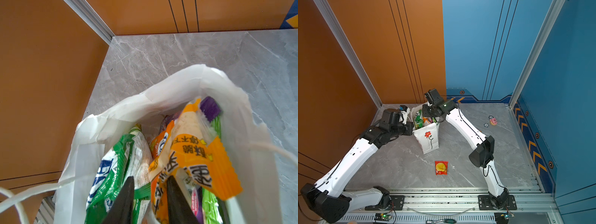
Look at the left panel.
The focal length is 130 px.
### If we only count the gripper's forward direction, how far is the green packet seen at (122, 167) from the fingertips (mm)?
25 mm

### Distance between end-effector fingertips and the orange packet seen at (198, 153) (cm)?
4.2 cm

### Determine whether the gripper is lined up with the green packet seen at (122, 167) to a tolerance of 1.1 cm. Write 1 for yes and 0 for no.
0

